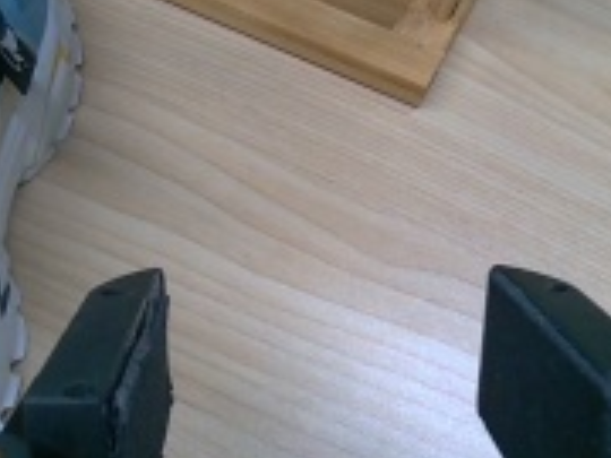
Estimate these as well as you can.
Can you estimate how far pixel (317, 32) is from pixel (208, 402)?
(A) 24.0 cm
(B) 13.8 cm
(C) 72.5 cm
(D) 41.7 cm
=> B
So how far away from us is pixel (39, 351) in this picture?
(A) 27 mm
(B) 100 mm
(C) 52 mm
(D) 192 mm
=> D
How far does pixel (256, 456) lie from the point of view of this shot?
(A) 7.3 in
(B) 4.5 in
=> A
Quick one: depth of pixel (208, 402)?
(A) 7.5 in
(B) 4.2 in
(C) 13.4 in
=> A
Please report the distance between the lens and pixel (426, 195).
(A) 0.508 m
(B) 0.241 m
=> B
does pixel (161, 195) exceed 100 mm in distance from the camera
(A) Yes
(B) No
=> A
